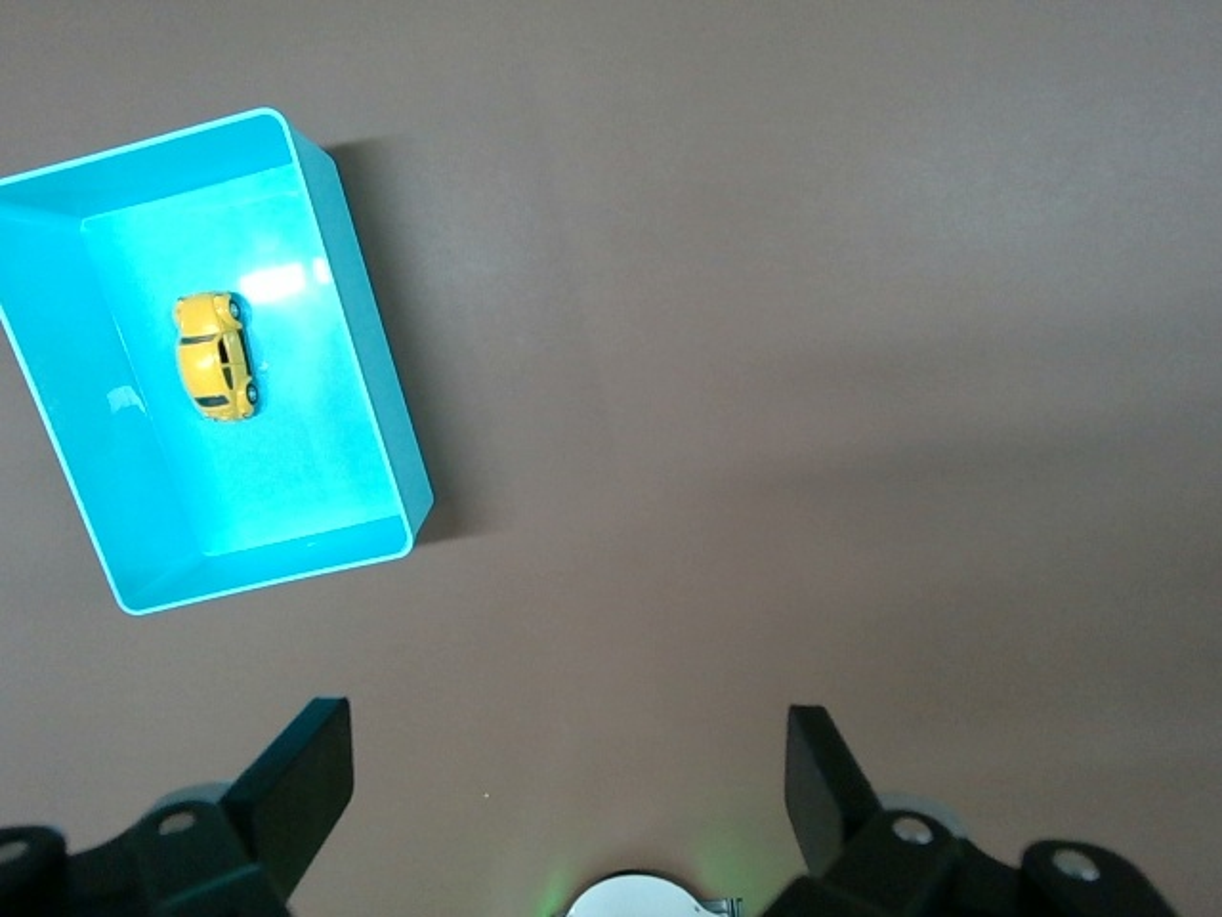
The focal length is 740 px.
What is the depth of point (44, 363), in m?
0.54
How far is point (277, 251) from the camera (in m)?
0.60
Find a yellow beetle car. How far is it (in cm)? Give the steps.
Position in the image: (214, 363)
Edges: (200, 293), (226, 418)
Span in the image = √((226 − 200)² + (418 − 293)²) = 128 px
Actual span ≈ 10.2 cm
Depth = focal length × actual span ÷ span in the image = 740 × 10.2 ÷ 128 = 59.0 cm
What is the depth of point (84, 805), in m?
0.72
